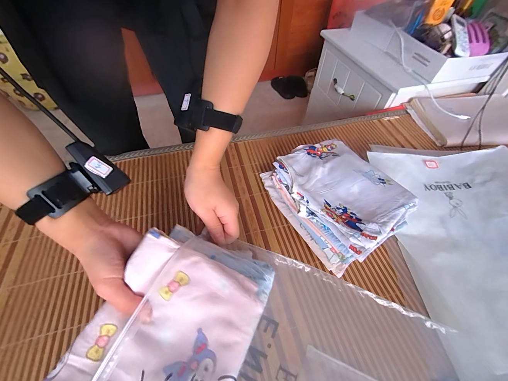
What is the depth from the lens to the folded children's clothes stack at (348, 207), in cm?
40.7
